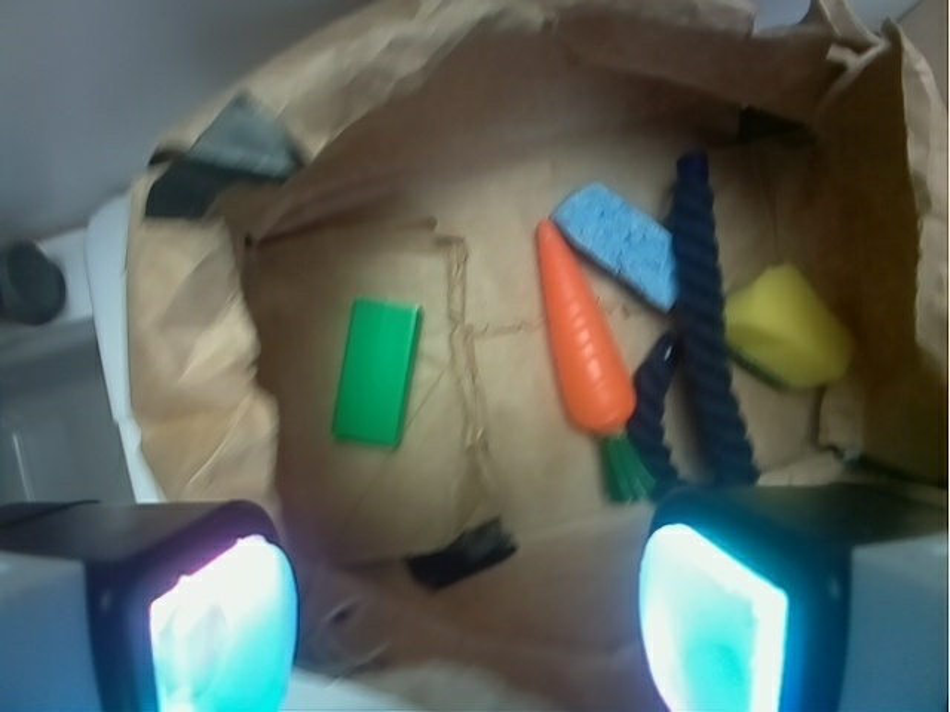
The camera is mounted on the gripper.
How wide should I open the fingers to get around the green block at (383, 327) (millimeters)? No need to be exact. Answer in JSON. -> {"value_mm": 30}
What is the real-world size of the green block at (383, 327) at its longest (millimeters)? No need to be exact. Answer in JSON. -> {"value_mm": 62}
